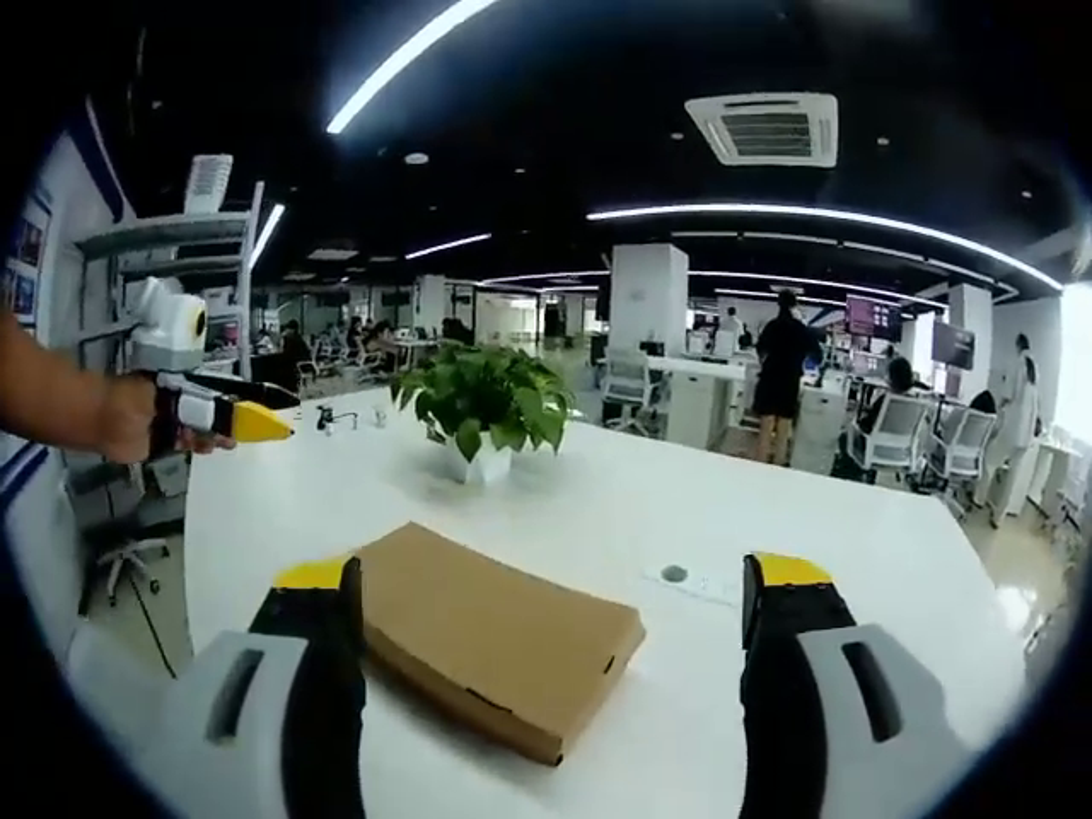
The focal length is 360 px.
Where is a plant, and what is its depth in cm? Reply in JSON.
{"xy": [483, 400], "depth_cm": 66.0}
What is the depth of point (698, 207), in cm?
335.1
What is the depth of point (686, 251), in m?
5.550
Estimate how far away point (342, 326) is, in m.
5.867
